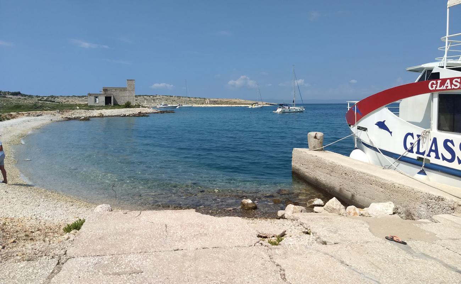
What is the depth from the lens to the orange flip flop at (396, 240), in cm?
505.9
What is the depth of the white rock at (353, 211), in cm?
742.2
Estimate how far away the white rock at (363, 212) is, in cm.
719.1
